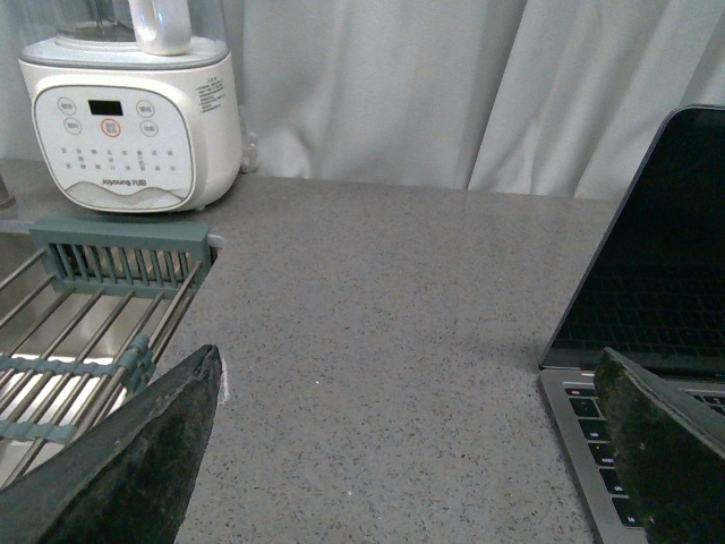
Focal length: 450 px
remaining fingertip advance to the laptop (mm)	176
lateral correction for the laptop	right
